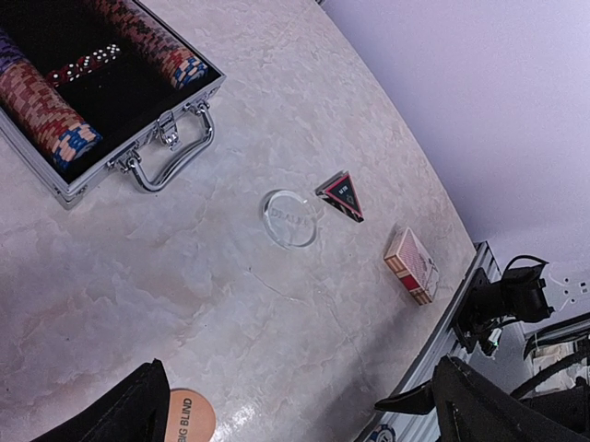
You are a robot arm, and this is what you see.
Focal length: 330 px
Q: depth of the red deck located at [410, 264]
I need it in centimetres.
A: 39.5
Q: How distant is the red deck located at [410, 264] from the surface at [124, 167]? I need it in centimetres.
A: 33.9
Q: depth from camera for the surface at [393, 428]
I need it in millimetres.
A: 297
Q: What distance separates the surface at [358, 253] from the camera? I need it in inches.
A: 14.7
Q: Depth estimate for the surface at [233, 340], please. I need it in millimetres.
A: 245
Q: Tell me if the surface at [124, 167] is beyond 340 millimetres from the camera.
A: No.
